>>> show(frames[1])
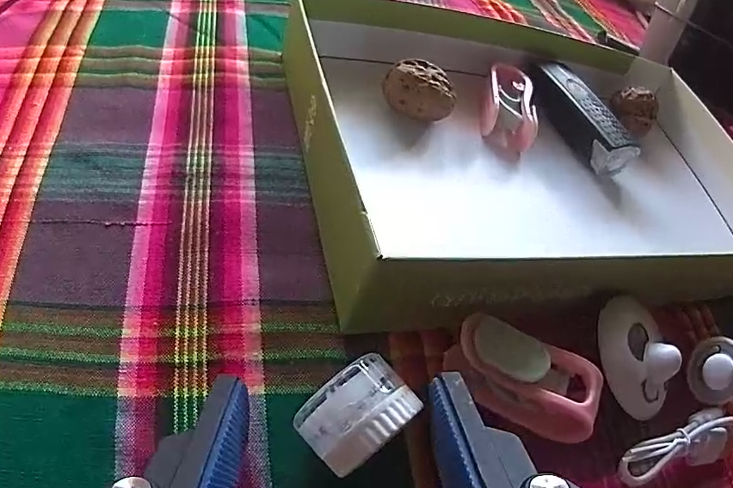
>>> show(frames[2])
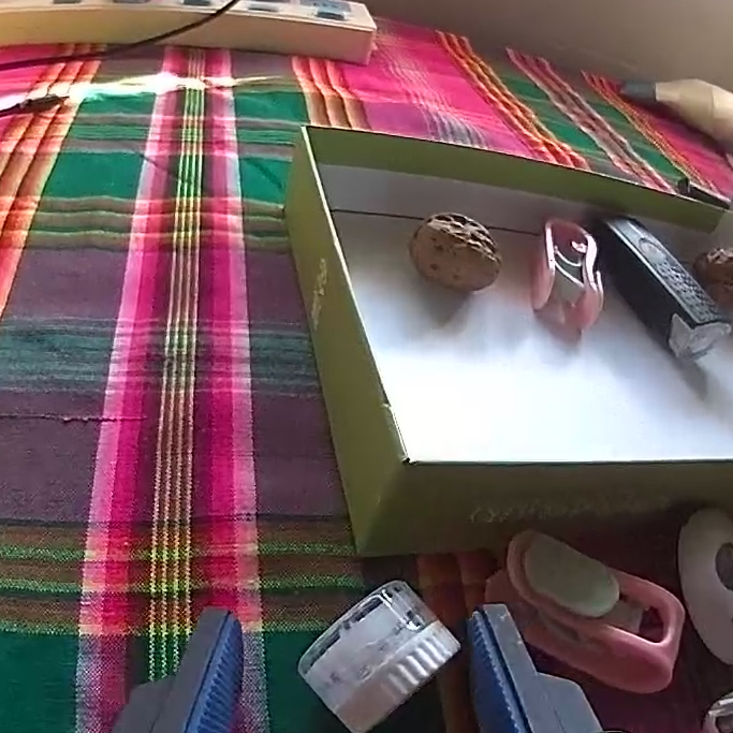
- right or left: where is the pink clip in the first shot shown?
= right
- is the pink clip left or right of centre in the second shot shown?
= right
